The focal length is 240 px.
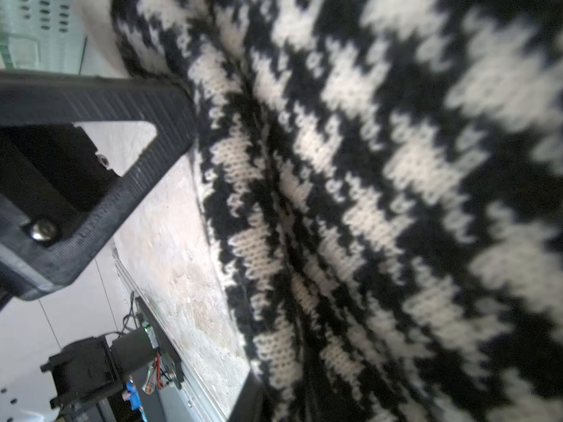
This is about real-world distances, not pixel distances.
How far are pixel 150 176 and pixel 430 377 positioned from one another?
0.13 m

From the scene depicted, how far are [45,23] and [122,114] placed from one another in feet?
0.99

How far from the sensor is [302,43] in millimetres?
74

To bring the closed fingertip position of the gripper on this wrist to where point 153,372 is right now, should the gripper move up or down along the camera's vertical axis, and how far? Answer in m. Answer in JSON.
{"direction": "down", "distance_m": 0.216}

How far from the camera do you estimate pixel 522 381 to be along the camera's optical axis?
0.199ft

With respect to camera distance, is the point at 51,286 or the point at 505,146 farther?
the point at 51,286

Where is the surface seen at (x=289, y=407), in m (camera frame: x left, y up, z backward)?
(-0.002, -0.049, -0.061)

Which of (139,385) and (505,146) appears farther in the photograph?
(139,385)

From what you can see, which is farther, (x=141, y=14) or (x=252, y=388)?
(x=141, y=14)

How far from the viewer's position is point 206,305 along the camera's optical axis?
0.24m

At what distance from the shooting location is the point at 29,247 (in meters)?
0.10

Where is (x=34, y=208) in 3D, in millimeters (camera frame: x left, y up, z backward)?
(98, 1, -96)

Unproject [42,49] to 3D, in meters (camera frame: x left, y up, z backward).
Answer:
(0.287, 0.181, -0.299)

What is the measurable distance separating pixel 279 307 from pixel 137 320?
1.770 feet

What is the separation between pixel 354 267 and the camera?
8.6 centimetres

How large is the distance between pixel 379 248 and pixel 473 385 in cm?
4.8

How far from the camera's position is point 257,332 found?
6.8 centimetres

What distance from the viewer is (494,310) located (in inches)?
2.37

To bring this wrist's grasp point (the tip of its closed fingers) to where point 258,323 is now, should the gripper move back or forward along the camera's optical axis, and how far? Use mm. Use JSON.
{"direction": "back", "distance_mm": 25}

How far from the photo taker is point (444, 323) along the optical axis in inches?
2.75

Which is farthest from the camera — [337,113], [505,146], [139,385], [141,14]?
[139,385]

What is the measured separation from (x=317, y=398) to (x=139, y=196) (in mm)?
99

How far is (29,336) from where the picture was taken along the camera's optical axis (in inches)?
23.51

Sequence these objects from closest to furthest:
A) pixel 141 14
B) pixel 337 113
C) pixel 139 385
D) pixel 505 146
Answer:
pixel 505 146
pixel 337 113
pixel 141 14
pixel 139 385

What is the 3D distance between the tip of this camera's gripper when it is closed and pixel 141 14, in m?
0.14

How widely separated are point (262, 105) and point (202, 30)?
3.1cm

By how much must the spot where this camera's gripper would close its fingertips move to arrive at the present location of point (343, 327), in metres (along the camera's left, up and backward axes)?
(-0.024, 0.008, -0.007)
